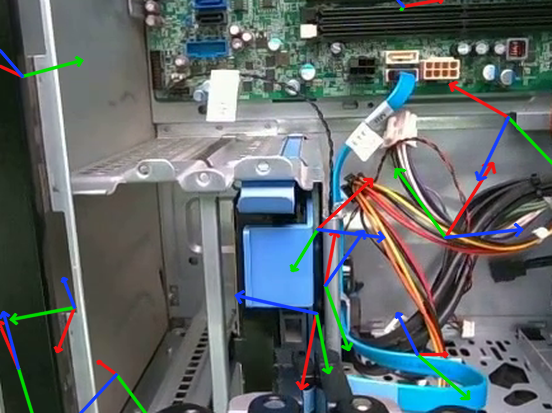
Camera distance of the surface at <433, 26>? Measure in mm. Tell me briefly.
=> Close to 260 millimetres.
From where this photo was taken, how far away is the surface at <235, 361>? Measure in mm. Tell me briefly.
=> Looks like 172 millimetres.
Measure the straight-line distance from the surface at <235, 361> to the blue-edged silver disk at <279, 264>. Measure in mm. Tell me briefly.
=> Straight line: 40 millimetres.
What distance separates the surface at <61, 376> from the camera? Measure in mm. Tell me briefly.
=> It's 155 millimetres away.
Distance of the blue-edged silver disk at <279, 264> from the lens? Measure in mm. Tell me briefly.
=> 156 millimetres from the camera.
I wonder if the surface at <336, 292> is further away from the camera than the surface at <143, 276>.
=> No
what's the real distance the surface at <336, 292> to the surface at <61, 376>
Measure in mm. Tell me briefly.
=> Roughly 90 millimetres.
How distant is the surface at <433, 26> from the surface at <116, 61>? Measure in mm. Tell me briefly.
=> Close to 164 millimetres.
